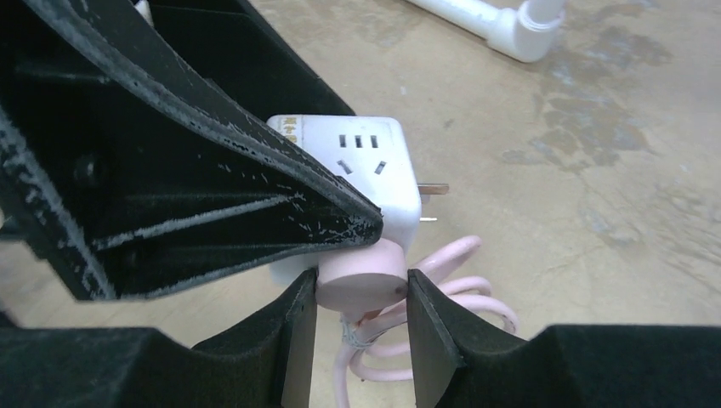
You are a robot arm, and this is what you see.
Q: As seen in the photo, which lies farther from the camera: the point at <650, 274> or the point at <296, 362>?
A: The point at <650, 274>
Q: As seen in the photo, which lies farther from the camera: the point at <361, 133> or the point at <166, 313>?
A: The point at <166, 313>
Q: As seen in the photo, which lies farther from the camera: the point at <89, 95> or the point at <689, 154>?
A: The point at <689, 154>
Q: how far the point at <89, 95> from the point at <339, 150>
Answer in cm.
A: Around 8.3 cm
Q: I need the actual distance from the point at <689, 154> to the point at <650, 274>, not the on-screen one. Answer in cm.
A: Around 10.4 cm
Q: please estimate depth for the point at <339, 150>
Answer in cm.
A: Around 14.1 cm
